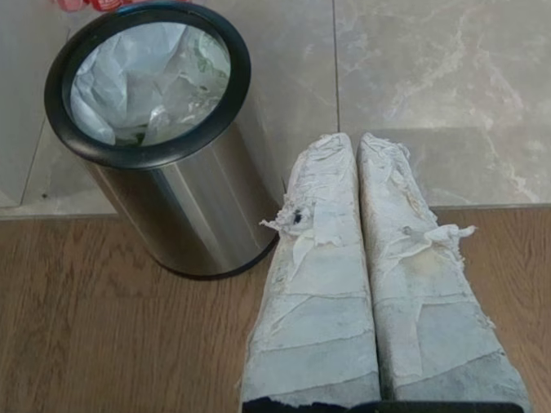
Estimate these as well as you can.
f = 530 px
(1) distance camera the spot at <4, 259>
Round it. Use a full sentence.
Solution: The camera sees the spot at <4, 259> at a depth of 0.83 metres.
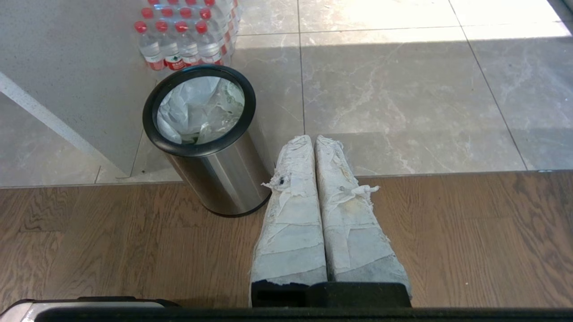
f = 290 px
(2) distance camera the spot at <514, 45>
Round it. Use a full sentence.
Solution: The camera sees the spot at <514, 45> at a depth of 1.04 metres.
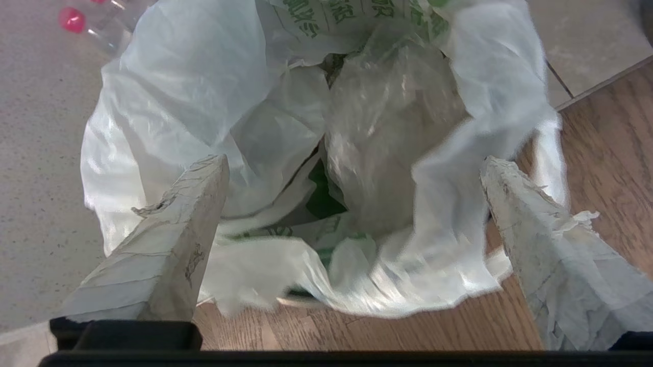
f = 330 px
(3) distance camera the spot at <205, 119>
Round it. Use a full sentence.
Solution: The camera sees the spot at <205, 119> at a depth of 0.17 metres.
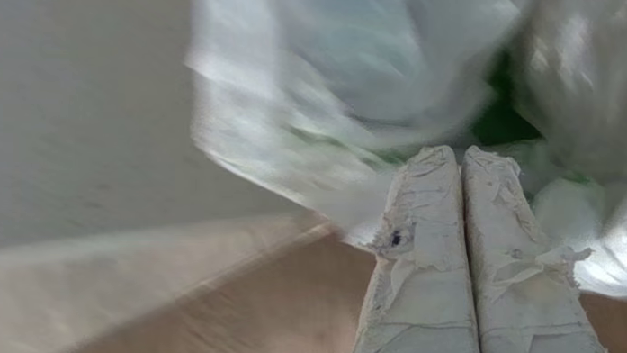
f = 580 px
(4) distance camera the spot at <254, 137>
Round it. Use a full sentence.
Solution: The camera sees the spot at <254, 137> at a depth of 0.21 metres.
